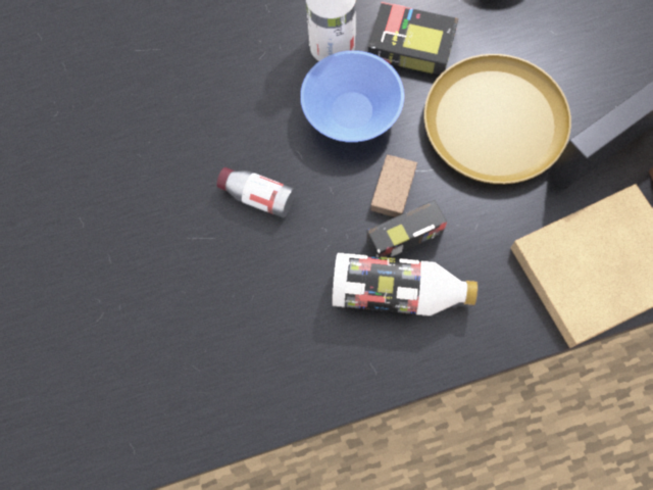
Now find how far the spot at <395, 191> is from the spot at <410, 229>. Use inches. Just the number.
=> 2.8
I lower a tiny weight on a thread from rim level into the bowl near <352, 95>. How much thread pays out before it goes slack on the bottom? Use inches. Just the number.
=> 1.7
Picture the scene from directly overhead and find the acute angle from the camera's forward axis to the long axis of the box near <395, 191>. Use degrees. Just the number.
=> 22
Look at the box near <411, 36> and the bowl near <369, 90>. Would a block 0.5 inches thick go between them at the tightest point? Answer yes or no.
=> Yes.
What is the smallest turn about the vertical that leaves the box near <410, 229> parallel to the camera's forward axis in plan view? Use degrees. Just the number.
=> 70
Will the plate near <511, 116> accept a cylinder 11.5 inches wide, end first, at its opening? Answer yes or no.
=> No.
